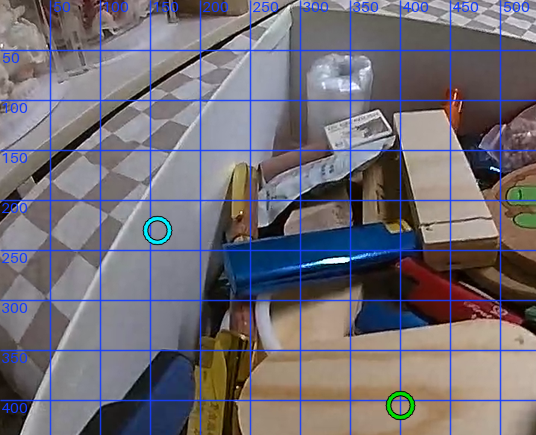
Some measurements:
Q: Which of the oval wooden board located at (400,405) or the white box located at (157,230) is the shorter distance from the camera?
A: The oval wooden board is closest.
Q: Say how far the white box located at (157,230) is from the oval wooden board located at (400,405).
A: Straight line: 0.106 m.
